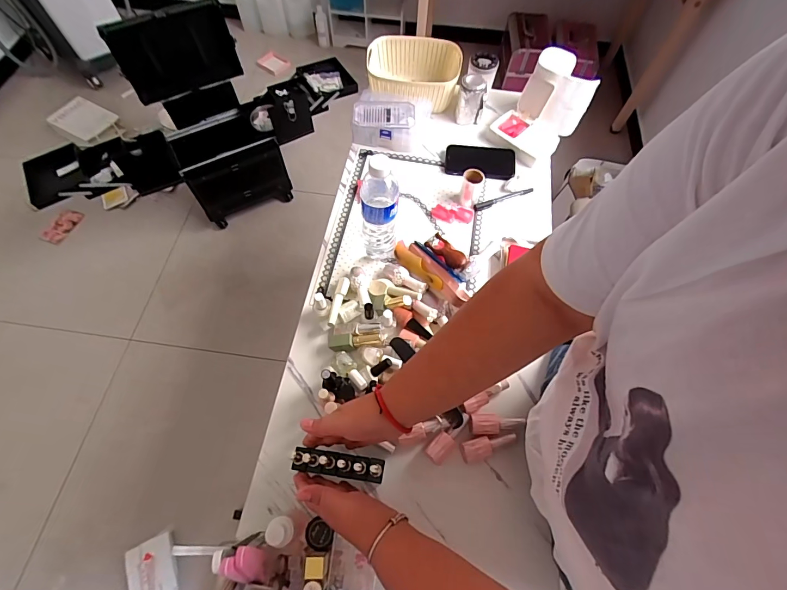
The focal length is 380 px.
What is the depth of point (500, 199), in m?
0.793
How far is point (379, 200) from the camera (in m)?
0.622
